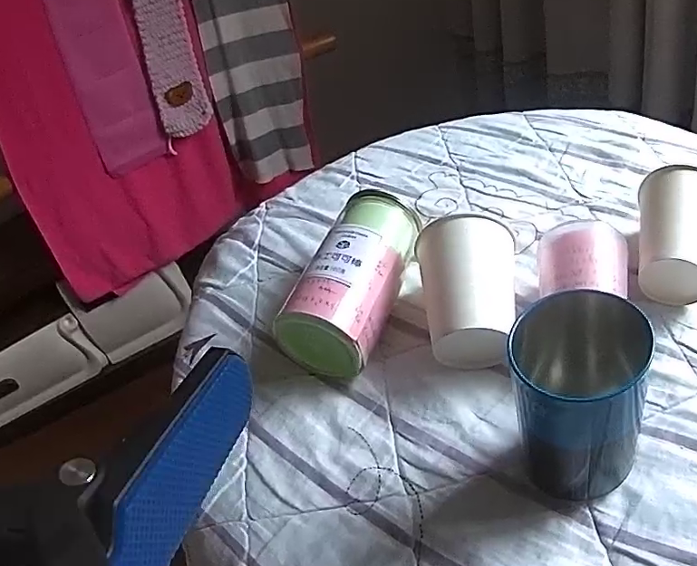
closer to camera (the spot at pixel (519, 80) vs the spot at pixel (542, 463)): the spot at pixel (542, 463)
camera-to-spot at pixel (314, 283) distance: 0.4 m
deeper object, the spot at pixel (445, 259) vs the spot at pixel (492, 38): the spot at pixel (492, 38)
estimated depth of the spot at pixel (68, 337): 1.2 m
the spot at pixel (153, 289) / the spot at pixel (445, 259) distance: 1.0 m
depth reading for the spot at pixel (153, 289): 1.3 m
